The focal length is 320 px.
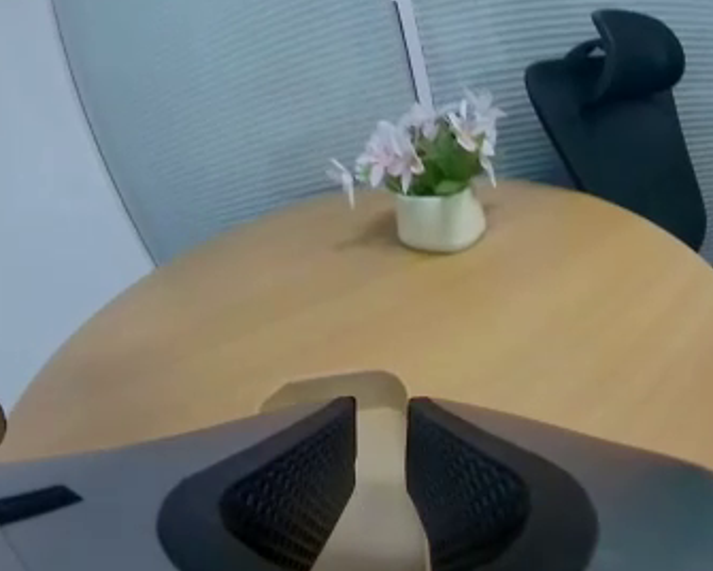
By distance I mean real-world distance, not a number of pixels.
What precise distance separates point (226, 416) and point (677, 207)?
90.2cm

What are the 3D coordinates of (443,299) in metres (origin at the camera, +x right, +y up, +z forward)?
(0.092, -0.016, 0.334)

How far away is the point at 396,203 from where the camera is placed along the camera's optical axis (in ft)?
1.416

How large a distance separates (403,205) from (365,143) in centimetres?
43.0

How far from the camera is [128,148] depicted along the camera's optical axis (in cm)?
85.8

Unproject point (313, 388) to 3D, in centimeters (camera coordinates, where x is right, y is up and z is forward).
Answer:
(-3.5, -8.5, 26.4)

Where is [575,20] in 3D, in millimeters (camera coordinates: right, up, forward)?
(497, 599, 482)

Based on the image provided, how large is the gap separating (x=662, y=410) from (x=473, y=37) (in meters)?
0.766

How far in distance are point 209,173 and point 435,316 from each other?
2.728 ft

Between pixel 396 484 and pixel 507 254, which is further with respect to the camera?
pixel 507 254

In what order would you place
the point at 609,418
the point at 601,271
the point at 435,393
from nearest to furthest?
the point at 609,418 < the point at 435,393 < the point at 601,271

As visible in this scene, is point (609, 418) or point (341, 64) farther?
point (341, 64)

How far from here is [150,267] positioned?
1.100 meters

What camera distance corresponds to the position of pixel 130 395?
13.47 inches

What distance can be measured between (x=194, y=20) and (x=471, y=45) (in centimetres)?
70.0

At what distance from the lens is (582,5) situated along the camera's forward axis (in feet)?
1.502

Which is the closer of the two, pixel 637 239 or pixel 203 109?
pixel 637 239

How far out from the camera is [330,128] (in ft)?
2.454

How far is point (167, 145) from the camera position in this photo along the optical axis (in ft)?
2.745

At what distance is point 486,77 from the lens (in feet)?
2.003

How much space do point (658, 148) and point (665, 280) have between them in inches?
19.32

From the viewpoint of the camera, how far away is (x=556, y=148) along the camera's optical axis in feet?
1.400

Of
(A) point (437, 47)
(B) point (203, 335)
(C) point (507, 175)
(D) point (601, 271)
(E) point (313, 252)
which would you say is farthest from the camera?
(C) point (507, 175)
